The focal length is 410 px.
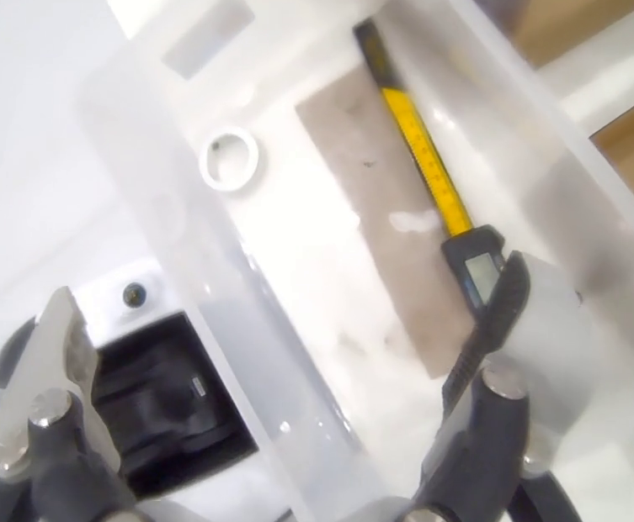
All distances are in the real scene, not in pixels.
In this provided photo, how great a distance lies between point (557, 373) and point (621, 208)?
0.115m

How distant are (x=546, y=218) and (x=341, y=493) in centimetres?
20.5

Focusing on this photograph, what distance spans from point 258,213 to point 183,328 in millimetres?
546

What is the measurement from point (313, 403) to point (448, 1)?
241 mm

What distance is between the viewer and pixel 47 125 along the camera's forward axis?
1.222 metres

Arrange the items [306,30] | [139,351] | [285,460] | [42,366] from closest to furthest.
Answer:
[42,366], [285,460], [306,30], [139,351]

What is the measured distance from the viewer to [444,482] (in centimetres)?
6.8

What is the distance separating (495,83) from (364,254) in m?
0.129

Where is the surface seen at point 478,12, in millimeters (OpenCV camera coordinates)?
(70, -109, 182)

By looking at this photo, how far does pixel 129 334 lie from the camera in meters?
0.732

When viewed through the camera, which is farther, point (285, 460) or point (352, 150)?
point (352, 150)

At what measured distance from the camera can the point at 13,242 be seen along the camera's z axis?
1.210 metres

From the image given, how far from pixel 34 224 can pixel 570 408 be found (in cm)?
146.5

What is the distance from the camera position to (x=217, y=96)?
1.036 ft

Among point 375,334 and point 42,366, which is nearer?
point 42,366

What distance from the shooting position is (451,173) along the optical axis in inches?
10.72

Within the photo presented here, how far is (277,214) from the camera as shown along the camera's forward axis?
0.986ft

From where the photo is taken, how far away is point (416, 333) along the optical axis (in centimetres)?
27.4

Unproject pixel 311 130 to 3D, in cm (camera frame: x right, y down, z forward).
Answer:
(-0.6, -9.4, 29.6)

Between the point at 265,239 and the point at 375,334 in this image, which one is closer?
the point at 375,334

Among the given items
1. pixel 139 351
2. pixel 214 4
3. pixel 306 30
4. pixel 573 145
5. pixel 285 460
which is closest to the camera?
pixel 573 145

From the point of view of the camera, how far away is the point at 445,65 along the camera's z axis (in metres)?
0.267

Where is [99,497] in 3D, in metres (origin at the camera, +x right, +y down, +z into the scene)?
(-0.036, 0.039, 0.062)
